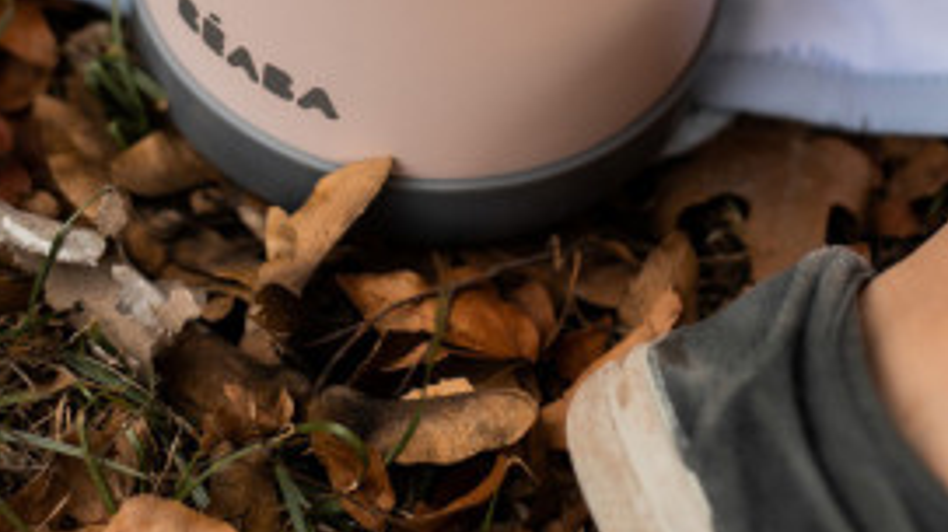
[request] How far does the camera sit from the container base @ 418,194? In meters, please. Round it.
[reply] 0.56 meters.
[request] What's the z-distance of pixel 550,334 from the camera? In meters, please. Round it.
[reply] 0.56 meters.
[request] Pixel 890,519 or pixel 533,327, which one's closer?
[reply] Pixel 890,519.
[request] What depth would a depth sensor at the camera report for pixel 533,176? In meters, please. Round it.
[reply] 0.56 meters.
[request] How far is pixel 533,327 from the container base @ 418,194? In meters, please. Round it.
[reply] 0.03 meters.
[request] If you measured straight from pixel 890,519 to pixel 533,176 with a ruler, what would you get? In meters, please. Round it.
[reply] 0.09 meters.
